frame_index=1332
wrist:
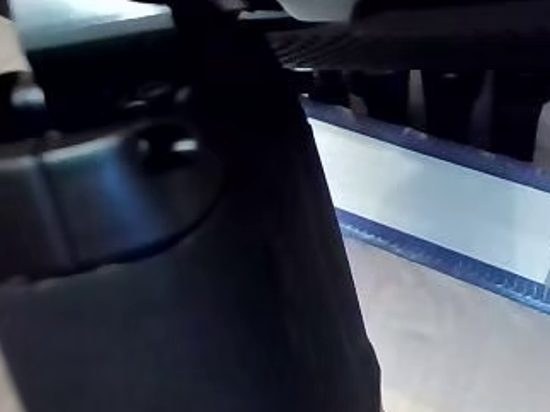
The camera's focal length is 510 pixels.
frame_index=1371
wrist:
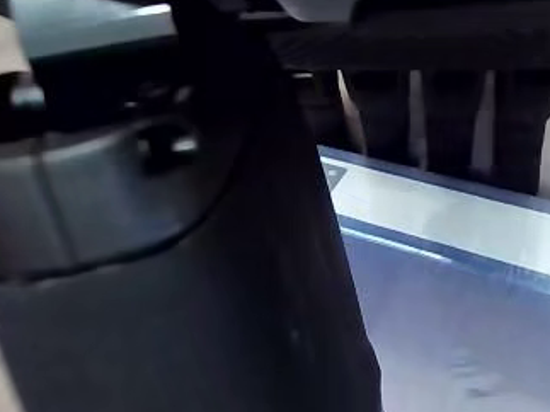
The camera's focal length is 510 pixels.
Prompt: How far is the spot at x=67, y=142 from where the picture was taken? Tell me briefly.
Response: Approximately 1.9 inches.

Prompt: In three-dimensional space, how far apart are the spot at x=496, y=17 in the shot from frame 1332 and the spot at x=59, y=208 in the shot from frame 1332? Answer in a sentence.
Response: I'd say 1.9 inches.

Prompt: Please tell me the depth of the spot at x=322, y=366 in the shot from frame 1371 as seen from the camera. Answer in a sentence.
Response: That's 2.5 inches.

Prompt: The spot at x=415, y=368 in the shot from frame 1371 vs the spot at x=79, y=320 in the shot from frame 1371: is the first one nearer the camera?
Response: No

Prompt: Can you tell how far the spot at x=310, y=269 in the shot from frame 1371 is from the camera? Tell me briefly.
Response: Around 2.5 inches.

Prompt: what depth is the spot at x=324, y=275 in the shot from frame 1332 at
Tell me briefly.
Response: Roughly 2.6 inches from the viewpoint.

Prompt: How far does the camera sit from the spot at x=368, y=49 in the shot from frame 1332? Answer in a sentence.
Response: I'd say 2.7 inches.

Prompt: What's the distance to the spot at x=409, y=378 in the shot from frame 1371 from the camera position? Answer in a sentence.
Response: The spot at x=409, y=378 in the shot from frame 1371 sits about 8.0 inches away.

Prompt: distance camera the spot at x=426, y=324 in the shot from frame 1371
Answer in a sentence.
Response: The spot at x=426, y=324 in the shot from frame 1371 sits about 6.8 inches away.

